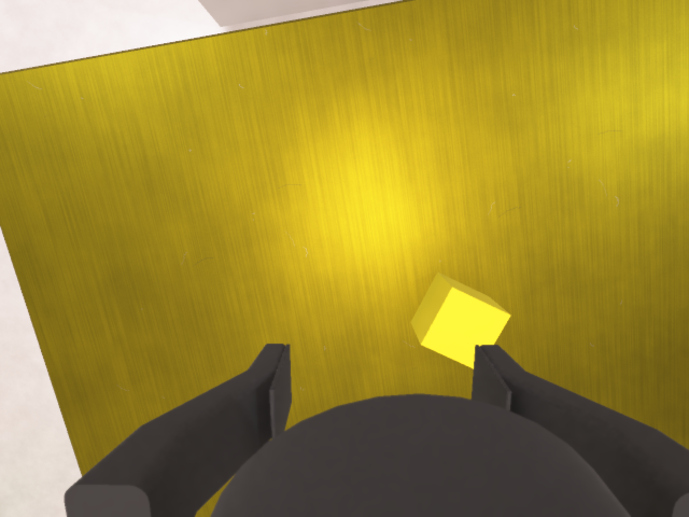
Which one is farther, camera-wise: the block at pixel (458, 320) or the spot at (575, 292)?
the spot at (575, 292)
Tell me the distance from the viewpoint to the spot at (117, 98).
26.7 centimeters
Which of these two is further from the camera: the spot at (11, 338), the spot at (299, 95)?
the spot at (11, 338)
How far off is the spot at (612, 156) from whoever took this picture?
27.5 centimeters
How far is the spot at (185, 172) from where the picture was taken?
27.7 centimeters
Checking: how far is the spot at (336, 127) from my camera right now?
27.1 centimeters
How far is the spot at (612, 156) to the block at pixel (458, 320)?
15.0 centimeters
